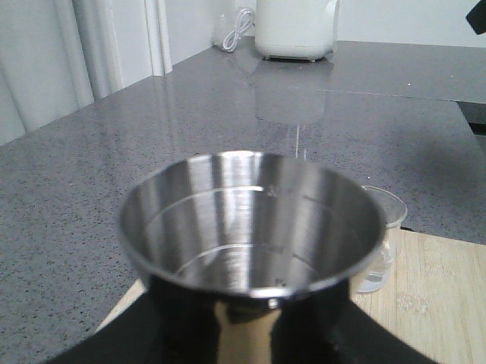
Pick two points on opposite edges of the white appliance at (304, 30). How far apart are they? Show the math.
Real span ≈ 20.9 cm
Edge pixels: (255, 30), (336, 30)
Span in pixels = 336 - 255 = 81 px
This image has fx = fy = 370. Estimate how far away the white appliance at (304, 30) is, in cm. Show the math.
Depth = focal length · real span / span in pixels = 370 · 20.9 / 81 = 95.5 cm
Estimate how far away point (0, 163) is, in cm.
47.3
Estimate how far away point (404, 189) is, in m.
0.423
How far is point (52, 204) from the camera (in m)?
0.393
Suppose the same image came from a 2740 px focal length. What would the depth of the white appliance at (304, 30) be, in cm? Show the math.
Depth = focal length · real span / span in pixels = 2740 · 20.9 / 81 = 707.0 cm
